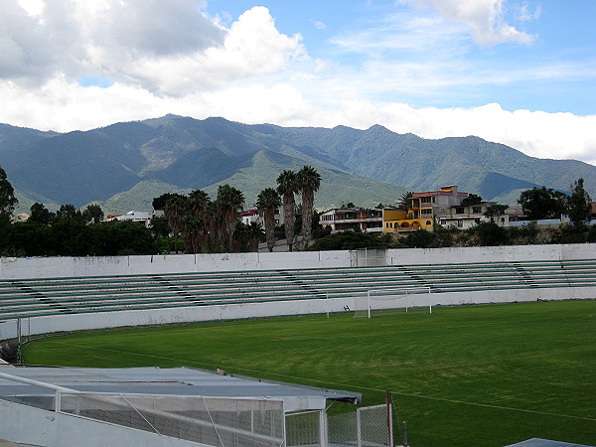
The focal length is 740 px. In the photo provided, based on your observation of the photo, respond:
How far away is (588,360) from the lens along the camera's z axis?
2312 centimetres

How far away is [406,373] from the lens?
21578 mm

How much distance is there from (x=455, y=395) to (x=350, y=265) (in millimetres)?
44274

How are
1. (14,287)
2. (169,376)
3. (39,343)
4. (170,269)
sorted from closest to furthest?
(169,376), (39,343), (14,287), (170,269)

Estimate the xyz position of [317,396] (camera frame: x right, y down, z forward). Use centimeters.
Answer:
(26, 230, 980)

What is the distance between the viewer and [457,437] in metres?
14.2

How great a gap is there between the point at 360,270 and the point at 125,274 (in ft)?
62.4

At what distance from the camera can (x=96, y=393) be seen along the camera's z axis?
329 inches

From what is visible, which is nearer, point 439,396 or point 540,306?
point 439,396

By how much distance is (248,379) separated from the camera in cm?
1268

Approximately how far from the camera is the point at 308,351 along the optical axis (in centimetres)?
2809

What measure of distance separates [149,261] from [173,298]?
633cm

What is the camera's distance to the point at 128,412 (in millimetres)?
8570

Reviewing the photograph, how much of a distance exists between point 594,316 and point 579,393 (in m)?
22.9

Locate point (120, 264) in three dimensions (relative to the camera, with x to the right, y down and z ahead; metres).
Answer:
(-12.92, 3.00, 53.84)

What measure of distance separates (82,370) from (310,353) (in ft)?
52.0

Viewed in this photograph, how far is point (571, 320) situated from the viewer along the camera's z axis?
3734 centimetres

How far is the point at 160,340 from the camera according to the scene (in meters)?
34.9

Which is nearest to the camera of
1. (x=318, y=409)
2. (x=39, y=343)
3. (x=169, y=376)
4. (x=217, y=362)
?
(x=318, y=409)

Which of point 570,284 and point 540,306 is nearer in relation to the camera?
point 540,306

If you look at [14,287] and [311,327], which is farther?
[14,287]

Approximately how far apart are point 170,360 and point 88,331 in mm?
16964

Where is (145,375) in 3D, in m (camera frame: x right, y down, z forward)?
(-2.45, 2.45, 11.88)
